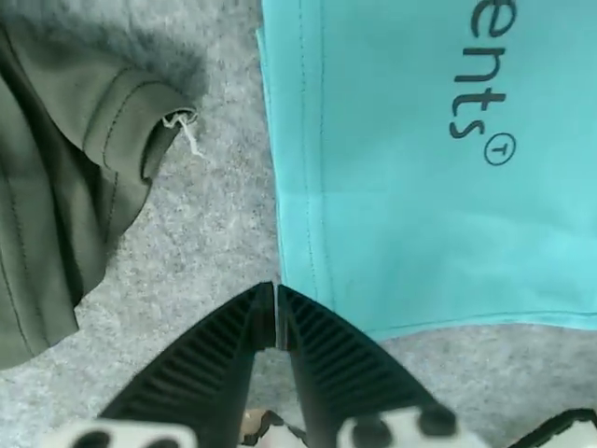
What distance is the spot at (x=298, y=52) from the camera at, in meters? 0.139
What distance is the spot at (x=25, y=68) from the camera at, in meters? 0.122
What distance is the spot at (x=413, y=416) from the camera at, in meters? 0.076
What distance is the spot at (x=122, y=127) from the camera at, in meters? 0.130
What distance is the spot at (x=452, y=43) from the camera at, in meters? 0.139
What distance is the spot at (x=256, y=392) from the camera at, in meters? 0.233
